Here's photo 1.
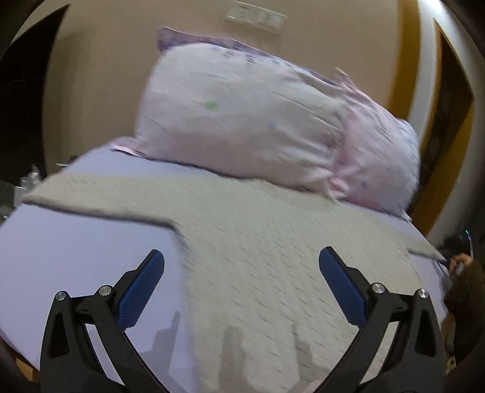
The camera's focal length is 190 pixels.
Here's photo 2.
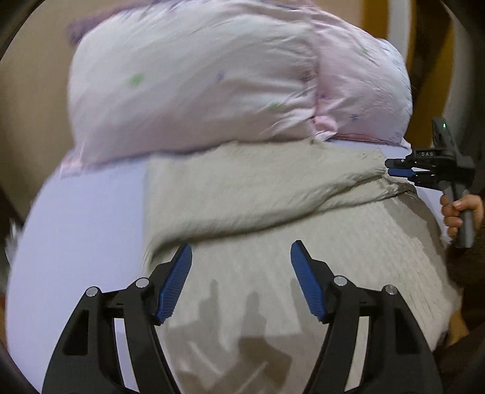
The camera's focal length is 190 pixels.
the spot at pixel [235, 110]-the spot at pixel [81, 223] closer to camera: the spot at pixel [81, 223]
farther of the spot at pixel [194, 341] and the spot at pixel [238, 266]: the spot at pixel [238, 266]
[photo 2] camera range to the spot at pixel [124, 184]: 0.243 m
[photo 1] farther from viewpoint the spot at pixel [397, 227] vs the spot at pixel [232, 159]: the spot at pixel [397, 227]
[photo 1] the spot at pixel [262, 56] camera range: 0.340 m
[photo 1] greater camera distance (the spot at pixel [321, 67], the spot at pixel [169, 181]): the spot at pixel [321, 67]
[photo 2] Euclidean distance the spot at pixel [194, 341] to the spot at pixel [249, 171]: 0.231 m
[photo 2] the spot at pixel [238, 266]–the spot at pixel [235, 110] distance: 0.256 m
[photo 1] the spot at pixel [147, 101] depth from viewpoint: 0.328 m
